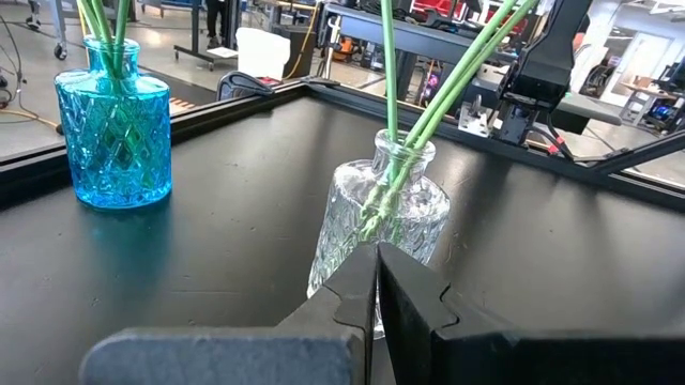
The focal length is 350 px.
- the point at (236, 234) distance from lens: 25 centimetres
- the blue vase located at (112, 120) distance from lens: 22 centimetres
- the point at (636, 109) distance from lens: 456 centimetres
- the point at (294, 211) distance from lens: 29 centimetres
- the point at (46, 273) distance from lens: 19 centimetres
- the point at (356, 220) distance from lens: 16 centimetres
